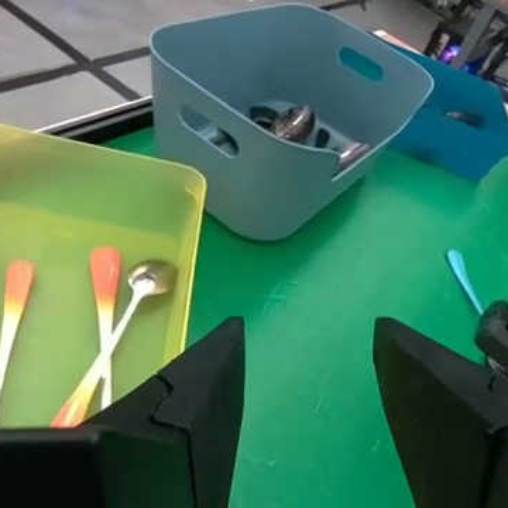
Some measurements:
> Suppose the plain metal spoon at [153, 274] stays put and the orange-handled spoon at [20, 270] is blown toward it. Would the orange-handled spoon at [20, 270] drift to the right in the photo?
yes
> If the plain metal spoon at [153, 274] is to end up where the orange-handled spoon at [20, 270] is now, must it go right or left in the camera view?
left
